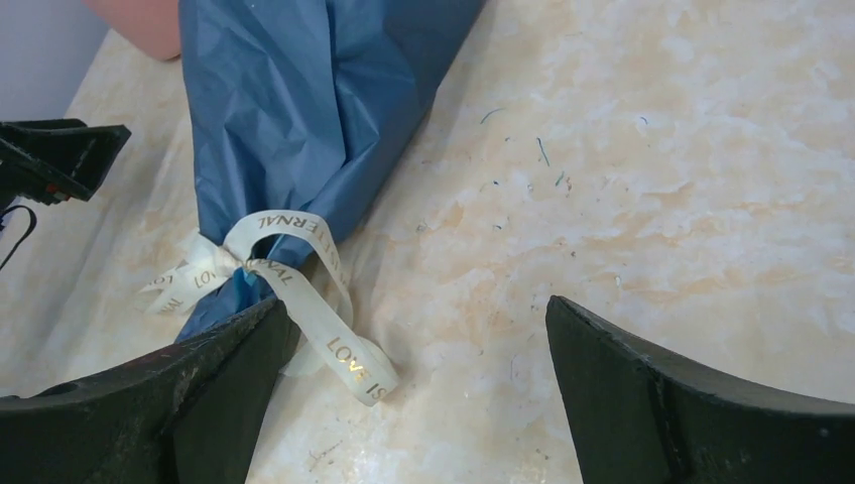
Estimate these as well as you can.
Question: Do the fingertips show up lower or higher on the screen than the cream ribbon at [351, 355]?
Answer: higher

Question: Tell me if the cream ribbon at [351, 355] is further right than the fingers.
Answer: nope

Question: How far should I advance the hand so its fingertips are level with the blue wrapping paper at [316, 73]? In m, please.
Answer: 0.176

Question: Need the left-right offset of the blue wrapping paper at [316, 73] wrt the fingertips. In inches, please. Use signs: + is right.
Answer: -2.6

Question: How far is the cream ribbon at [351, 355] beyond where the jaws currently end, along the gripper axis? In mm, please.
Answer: 41

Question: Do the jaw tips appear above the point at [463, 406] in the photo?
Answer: yep

